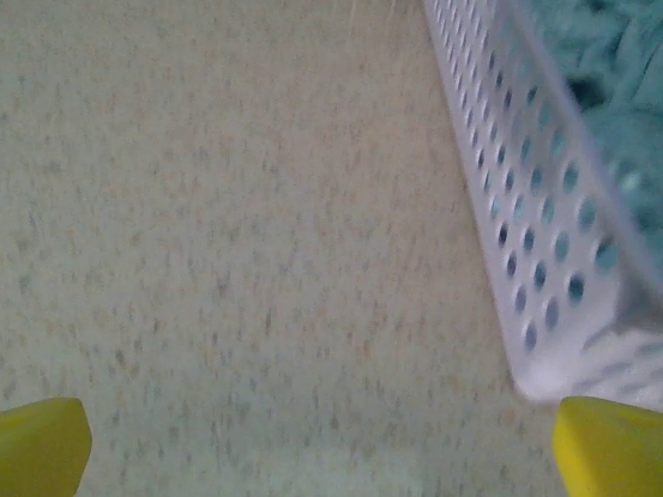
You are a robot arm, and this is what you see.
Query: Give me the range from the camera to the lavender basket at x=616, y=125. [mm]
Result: 229
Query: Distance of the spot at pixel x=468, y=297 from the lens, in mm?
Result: 193
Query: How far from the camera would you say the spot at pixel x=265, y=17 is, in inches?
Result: 12.3
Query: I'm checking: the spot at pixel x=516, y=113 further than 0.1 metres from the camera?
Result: Yes.
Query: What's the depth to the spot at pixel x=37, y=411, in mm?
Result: 81
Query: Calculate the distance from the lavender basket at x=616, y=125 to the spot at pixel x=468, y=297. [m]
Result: 0.120
